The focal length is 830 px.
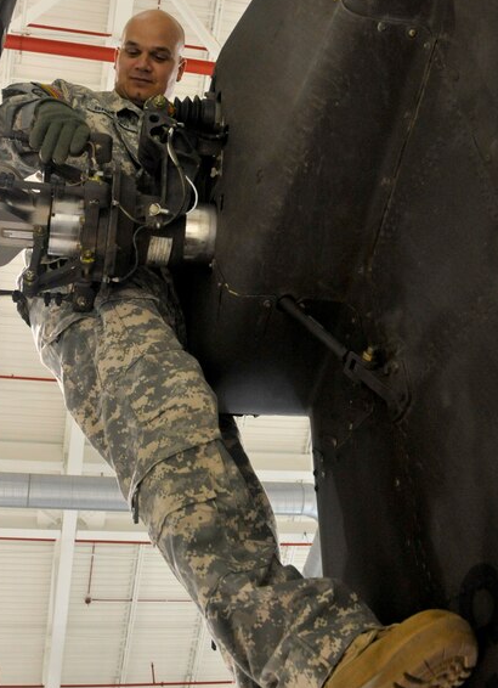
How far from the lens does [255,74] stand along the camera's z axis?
2177mm

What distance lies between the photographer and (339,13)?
1.91 meters

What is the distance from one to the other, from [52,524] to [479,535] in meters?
8.38

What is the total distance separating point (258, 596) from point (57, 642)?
8212 mm

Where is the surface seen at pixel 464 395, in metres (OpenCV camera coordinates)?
(0.42, 0.10, 1.62)

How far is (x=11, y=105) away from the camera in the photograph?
252 cm

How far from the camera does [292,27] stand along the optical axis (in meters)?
2.05

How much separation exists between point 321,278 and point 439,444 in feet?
1.99

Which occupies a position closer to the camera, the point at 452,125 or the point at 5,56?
the point at 452,125

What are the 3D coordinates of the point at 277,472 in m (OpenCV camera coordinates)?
(0.32, 1.44, 9.32)

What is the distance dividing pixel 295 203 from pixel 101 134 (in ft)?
2.07

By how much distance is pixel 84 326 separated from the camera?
224 cm

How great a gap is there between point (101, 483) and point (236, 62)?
20.3ft

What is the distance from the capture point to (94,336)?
2.21 metres

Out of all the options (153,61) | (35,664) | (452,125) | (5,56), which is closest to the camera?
(452,125)

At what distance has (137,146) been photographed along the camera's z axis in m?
2.46

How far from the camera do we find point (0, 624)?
31.7 ft

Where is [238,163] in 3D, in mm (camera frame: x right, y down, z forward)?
(-27, -479, 2183)

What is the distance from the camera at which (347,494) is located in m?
2.10

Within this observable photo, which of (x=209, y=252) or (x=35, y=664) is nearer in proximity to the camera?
(x=209, y=252)

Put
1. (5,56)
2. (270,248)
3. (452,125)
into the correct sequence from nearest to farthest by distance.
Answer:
1. (452,125)
2. (270,248)
3. (5,56)

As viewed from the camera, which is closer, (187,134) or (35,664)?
(187,134)

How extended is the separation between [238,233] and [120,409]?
548mm
